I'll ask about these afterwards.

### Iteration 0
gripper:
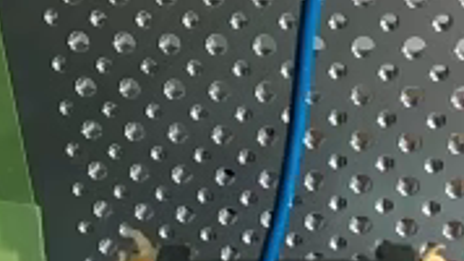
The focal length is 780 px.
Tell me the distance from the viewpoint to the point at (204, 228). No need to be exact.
The depth is 36 cm.
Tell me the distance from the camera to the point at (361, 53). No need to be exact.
Depth: 31 cm.
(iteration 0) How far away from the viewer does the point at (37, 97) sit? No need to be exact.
Somewhere near 35 cm.

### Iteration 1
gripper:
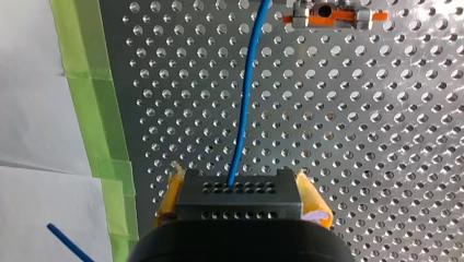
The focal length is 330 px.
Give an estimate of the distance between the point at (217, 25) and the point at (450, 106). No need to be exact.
Roughly 22 cm in a straight line.
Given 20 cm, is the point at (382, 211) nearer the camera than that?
No
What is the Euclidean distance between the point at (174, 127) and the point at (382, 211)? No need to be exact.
Straight line: 23 cm.

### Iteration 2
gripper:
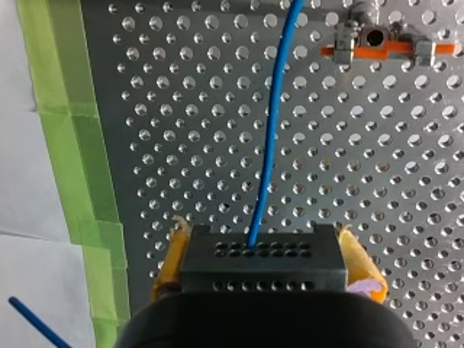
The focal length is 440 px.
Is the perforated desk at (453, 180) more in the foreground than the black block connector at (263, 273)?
No
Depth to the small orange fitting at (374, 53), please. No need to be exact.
14 cm, roughly.
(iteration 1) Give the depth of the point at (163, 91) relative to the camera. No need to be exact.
It's about 33 cm away.
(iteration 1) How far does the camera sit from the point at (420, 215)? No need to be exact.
It's roughly 34 cm from the lens.

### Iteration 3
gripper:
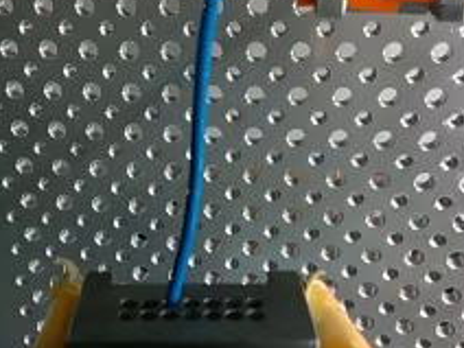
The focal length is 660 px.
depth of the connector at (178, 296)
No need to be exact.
Roughly 12 cm from the viewpoint.
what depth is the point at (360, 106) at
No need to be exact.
Estimated at 31 cm.
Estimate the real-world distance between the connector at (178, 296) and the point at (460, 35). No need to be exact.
I'd say 22 cm.
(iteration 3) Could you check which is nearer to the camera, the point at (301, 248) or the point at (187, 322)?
It looks like the point at (187, 322) is nearer.

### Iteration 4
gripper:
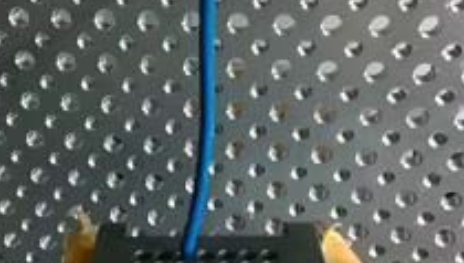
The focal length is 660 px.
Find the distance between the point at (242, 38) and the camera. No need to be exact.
29 cm from the camera.
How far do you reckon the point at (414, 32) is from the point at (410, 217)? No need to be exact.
9 cm
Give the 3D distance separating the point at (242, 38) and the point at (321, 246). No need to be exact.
I get 18 cm.
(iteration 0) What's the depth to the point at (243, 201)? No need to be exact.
It's 35 cm away.
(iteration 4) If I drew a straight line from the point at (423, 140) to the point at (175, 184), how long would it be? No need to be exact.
Somewhere around 12 cm.
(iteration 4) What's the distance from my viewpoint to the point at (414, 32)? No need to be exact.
29 cm from the camera.
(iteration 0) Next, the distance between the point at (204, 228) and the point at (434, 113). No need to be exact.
Approximately 12 cm.
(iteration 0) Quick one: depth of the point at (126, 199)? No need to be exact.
36 cm from the camera.
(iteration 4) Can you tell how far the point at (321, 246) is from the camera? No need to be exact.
12 cm or so.
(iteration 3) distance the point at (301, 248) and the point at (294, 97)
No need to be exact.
Estimated: 8 cm.
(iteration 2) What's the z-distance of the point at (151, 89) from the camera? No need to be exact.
The camera is 33 cm from the point at (151, 89).
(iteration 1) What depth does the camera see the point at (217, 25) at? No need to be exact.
I'd say 29 cm.
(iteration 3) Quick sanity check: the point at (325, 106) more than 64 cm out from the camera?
No
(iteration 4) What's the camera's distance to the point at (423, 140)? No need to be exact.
Roughly 30 cm.
